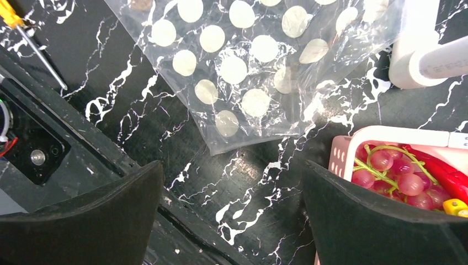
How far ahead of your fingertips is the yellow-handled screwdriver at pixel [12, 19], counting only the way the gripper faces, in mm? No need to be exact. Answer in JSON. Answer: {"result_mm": 208}
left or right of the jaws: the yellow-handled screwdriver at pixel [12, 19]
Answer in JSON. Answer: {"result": "left"}
